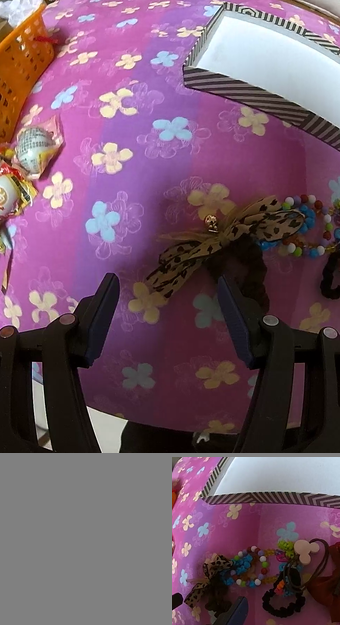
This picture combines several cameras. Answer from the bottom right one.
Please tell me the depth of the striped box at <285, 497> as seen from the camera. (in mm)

Depth: 217 mm.

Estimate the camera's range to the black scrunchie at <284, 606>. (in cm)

The camera is 18.8 cm from the black scrunchie at <284, 606>.

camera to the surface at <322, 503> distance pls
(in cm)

Approximately 19.6 cm.

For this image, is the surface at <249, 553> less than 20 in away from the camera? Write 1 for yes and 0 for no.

1

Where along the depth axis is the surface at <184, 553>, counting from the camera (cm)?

The depth is 34.8 cm.

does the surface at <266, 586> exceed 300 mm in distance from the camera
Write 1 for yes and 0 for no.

0

